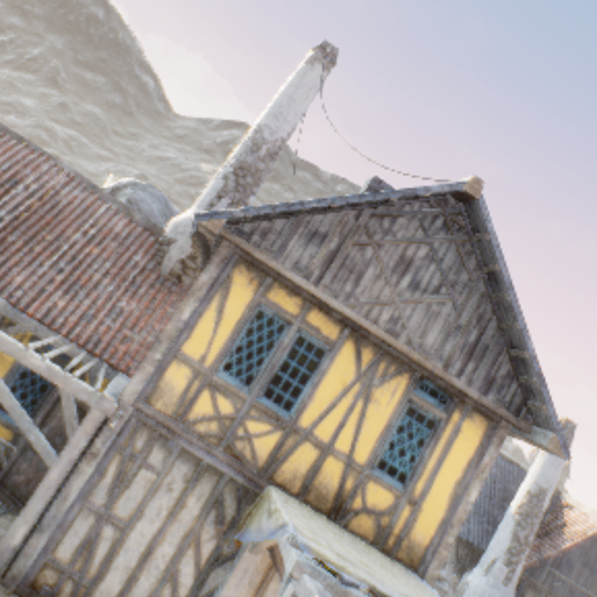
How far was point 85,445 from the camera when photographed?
35.5 feet

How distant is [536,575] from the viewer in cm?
2319

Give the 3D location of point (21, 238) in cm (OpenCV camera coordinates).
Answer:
(-580, -138, 1420)

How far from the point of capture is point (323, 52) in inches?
648

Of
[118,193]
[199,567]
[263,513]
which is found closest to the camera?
[263,513]

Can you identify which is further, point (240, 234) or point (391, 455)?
point (391, 455)

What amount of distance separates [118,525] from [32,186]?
7743 millimetres

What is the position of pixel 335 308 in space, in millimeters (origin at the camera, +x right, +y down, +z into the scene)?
(642, 83, 11085)

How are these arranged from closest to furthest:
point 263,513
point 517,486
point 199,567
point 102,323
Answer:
point 263,513
point 199,567
point 102,323
point 517,486

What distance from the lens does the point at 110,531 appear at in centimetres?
1092

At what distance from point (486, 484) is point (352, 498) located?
1506cm

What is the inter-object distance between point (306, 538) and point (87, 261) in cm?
820

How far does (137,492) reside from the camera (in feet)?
36.0

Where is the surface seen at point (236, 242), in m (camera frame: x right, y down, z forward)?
(-0.98, -0.98, 10.81)

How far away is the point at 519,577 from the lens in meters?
23.3

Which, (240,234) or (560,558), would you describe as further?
(560,558)

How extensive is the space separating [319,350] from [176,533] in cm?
350

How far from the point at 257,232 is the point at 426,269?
2983mm

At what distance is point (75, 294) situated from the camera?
550 inches

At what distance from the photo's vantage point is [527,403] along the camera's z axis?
11586 millimetres

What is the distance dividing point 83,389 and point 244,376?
2.48m

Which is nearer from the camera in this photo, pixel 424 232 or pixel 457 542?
pixel 424 232

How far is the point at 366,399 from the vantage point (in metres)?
11.5
